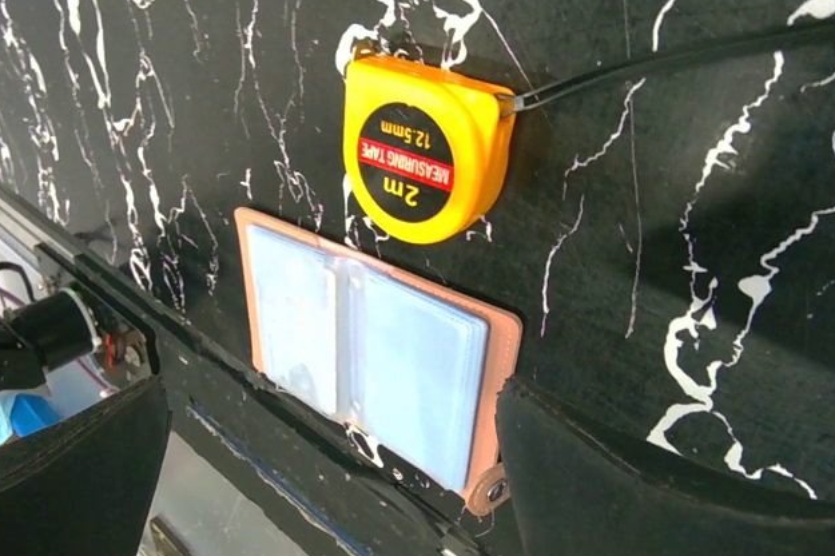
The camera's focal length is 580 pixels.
For alignment with the yellow tape measure at (429, 130), the direction of travel is right.
The yellow tape measure at (429, 130) lies ahead of the gripper tips, along the gripper axis, by 76 mm.
